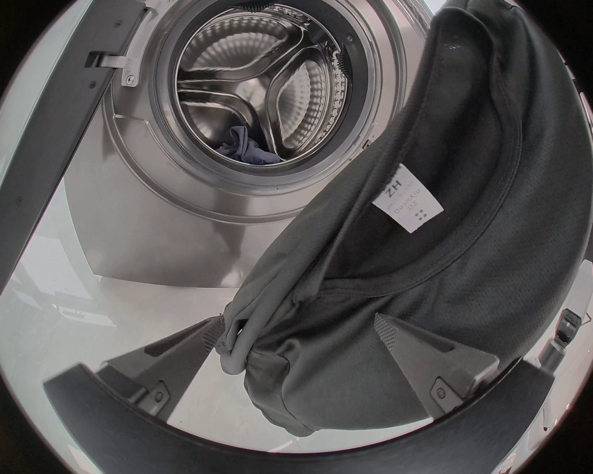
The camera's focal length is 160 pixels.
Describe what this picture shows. A gripper holds a dark grey garment in front of an open front-loading machine with a shiny metal drum that has a bluish-grey cloth inside.
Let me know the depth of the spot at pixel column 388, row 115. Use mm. Roughly 227mm.
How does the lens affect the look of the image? Fisheye distortion with dark corners
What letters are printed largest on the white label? The largest letters on the label read "ZH", and they appear upside down.
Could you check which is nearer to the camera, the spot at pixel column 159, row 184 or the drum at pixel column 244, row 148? It looks like the spot at pixel column 159, row 184 is nearer.
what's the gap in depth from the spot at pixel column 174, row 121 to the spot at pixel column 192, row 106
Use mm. My estimate is 169mm.
